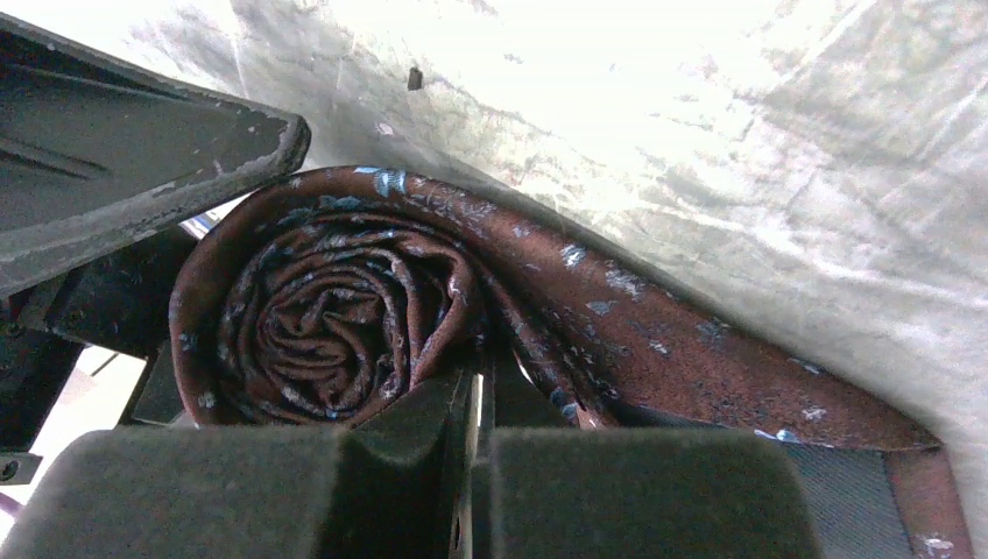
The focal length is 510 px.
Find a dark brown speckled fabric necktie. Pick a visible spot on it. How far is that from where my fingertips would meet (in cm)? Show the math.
Where the fingertips would meet: pixel (483, 340), depth ≈ 14.9 cm
Dark brown speckled fabric necktie: pixel (365, 268), depth ≈ 12.1 cm
Ahead = object depth - fingertip depth = 12.1 - 14.9 = -2.8 cm
Right of the fingertips ≈ -2.7 cm
Down from the fingertips ≈ -2.1 cm
Straight-line distance = √(ahead² + right² + down²) = √((-2.8)² + (-2.7)² + (-2.1)²) = 4.4 cm
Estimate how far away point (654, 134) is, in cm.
6.7
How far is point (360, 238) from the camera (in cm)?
11.9
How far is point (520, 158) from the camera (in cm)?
8.9
